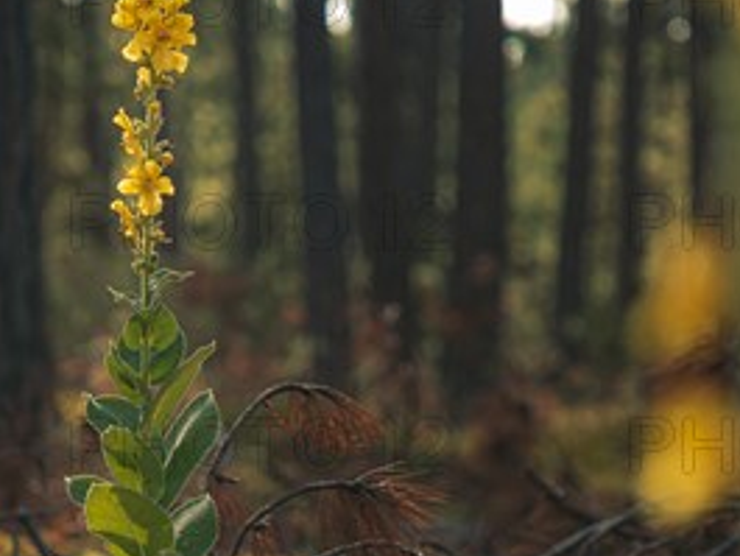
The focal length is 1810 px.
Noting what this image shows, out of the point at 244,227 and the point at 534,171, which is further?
the point at 534,171

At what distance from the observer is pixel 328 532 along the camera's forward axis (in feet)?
14.9

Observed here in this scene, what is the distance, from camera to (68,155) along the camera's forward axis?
27.7 m

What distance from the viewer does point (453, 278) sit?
1731 centimetres

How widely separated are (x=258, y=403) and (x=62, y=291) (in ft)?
62.2

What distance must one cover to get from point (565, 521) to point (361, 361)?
7.58 metres

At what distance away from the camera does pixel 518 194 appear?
41.4 meters

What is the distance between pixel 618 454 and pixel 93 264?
12.0 metres

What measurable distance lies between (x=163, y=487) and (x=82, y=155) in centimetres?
2382

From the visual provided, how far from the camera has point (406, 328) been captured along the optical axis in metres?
17.1

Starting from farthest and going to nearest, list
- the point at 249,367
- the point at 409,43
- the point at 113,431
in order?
the point at 409,43, the point at 249,367, the point at 113,431

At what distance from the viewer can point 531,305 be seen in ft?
91.5

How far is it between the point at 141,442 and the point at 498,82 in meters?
13.3

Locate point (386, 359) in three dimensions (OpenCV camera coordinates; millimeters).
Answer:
(135, 657, 14645)

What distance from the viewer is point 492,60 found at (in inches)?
662

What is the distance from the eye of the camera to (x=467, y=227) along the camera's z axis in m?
17.1

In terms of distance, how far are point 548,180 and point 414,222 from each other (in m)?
20.2

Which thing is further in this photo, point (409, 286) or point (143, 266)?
point (409, 286)

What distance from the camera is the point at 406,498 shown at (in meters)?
4.32

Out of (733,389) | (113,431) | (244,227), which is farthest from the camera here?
(244,227)

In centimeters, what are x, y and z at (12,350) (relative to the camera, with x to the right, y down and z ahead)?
(-212, 43, 1069)

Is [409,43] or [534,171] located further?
[534,171]

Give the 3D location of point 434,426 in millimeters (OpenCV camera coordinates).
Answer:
(476, 1097, 13395)
